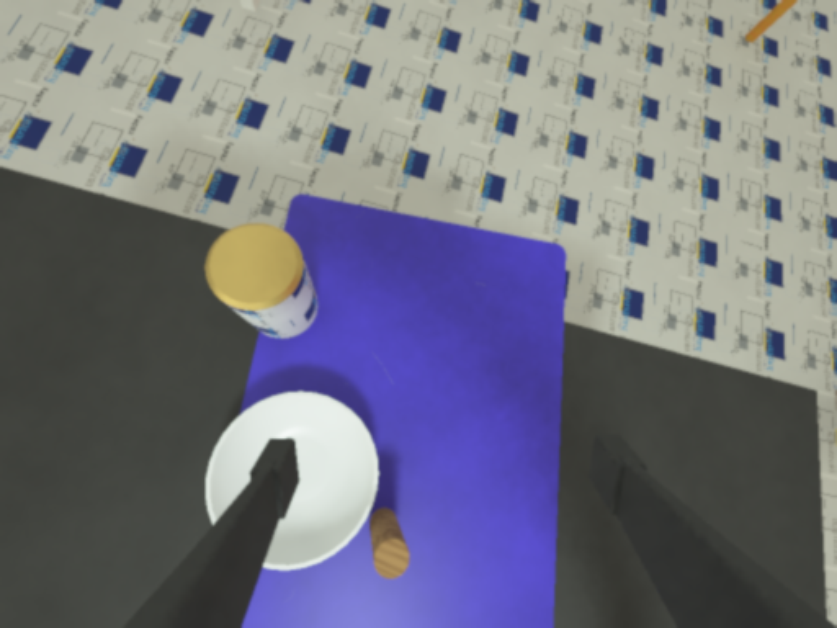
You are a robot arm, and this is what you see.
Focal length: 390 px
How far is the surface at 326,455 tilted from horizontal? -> 1 deg.
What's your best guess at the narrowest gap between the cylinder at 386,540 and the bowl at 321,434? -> 0.4 inches.
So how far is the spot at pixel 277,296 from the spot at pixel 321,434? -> 6.1 inches.
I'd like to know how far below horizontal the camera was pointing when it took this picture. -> 74 deg.
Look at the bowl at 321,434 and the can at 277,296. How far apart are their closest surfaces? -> 2.2 inches.
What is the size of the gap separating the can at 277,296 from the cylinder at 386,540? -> 7.1 inches.
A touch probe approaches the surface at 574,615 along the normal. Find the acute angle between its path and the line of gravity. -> 0 deg.
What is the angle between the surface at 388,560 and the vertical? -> 90 deg.
